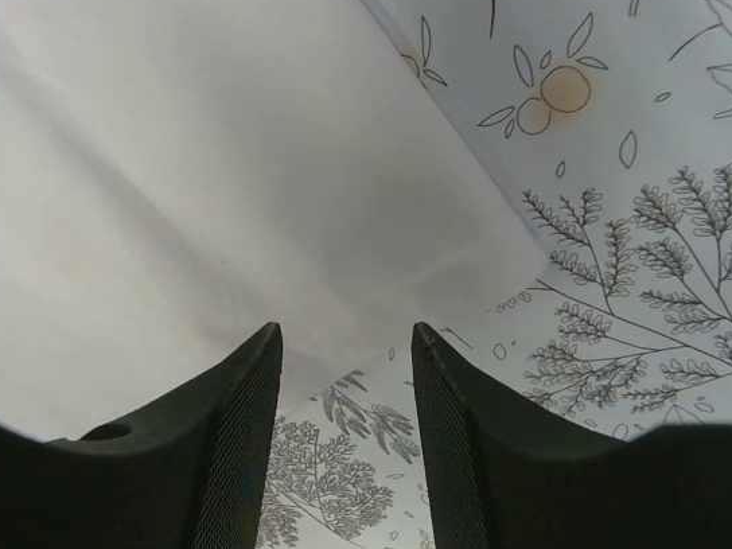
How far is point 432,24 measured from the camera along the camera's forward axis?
134 millimetres

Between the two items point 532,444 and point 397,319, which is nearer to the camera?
point 532,444

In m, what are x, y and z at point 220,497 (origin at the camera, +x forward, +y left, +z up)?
(0.079, 0.022, -0.034)

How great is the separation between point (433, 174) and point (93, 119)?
10.7 centimetres

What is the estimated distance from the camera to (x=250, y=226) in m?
0.17

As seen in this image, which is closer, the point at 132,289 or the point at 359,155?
the point at 359,155

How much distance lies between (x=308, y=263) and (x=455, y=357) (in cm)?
7.5

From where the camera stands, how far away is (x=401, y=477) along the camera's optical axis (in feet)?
0.74

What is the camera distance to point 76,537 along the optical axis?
4.5cm

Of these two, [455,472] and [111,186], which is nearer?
[455,472]

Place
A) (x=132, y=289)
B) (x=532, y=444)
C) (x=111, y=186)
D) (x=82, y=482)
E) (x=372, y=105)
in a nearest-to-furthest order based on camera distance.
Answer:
(x=82, y=482), (x=532, y=444), (x=372, y=105), (x=111, y=186), (x=132, y=289)

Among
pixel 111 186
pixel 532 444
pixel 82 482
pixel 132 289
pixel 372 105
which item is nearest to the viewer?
pixel 82 482

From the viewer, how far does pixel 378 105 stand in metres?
0.15

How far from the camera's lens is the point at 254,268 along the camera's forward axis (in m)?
0.18

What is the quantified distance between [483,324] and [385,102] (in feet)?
0.26

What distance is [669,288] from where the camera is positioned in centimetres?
16.2

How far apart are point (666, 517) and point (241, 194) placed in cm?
15.1

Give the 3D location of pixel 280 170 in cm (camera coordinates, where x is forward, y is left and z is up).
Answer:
(16.1, 2.6, 3.2)

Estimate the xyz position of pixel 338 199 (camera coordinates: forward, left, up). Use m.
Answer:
(0.163, 0.009, 0.023)

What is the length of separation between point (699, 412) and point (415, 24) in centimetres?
15.9

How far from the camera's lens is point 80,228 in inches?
7.25

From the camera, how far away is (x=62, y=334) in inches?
8.40

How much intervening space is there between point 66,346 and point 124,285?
4.9cm
